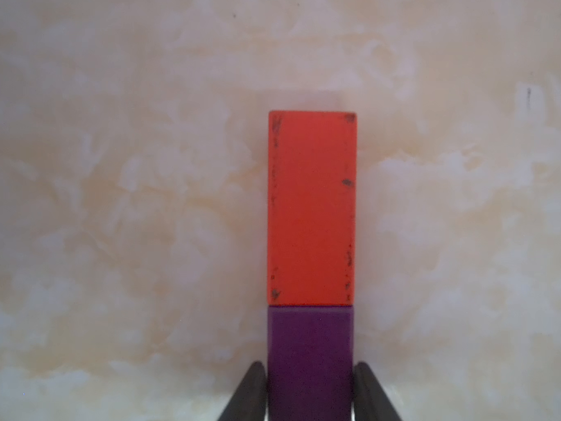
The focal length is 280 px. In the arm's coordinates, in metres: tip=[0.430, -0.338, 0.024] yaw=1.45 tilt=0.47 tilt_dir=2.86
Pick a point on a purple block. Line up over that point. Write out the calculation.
Purple block: at (310, 338)
Going straight down, the gripper lands at: (309, 375)
Offset right in the image: about 0.000 m
Offset up in the image: about 0.015 m
Image right, in the arm's axes = (cos(yaw), sin(yaw)) = (cos(1.45), sin(1.45)) = (0.121, 0.993)
Image up, in the arm's axes = (-sin(yaw), cos(yaw)) = (-0.993, 0.121)
Move = offset right * image right + offset up * image up = 0.000 * (0.121, 0.993) + 0.015 * (-0.993, 0.121) = (-0.015, 0.002) m
New position = tip + move = (0.430, -0.338) + (-0.015, 0.002) = (0.415, -0.336) m
Length of the move = sqrt((-0.015)^2 + 0.002^2) = 0.015 m
Lined up already (within 0.02 m)? 0.015 < 0.02, so yes
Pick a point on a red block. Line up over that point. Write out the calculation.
Red block: at (311, 206)
Going straight down, the gripper lands at: (309, 375)
Offset right in the image: about 0.001 m
Offset up in the image: about 0.056 m
Image right, in the arm's axes = (cos(yaw), sin(yaw)) = (cos(1.45), sin(1.45)) = (0.121, 0.993)
Image up, in the arm's axes = (-sin(yaw), cos(yaw)) = (-0.993, 0.121)
Move = offset right * image right + offset up * image up = 0.001 * (0.121, 0.993) + 0.056 * (-0.993, 0.121) = (-0.055, 0.008) m
New position = tip + move = (0.430, -0.338) + (-0.055, 0.008) = (0.375, -0.330) m
Length of the move = sqrt((-0.055)^2 + 0.008^2) = 0.056 m
Lined up already (within 0.02 m)? 0.056 >= 0.02, so no
